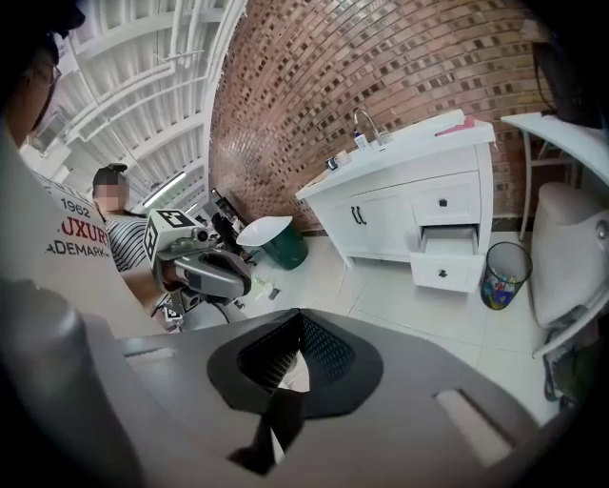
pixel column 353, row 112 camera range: 769 millimeters
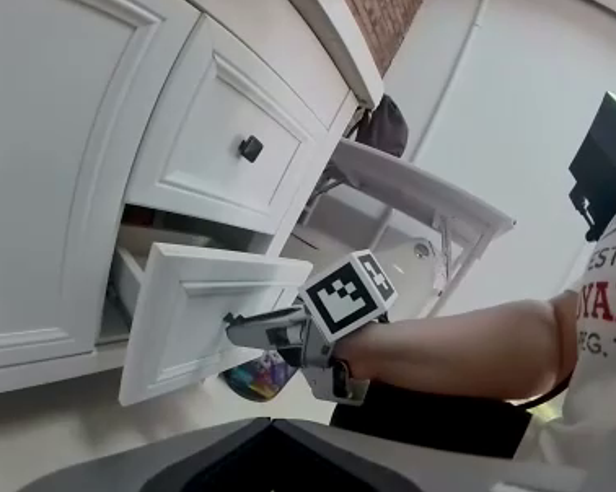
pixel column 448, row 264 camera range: 799 millimeters
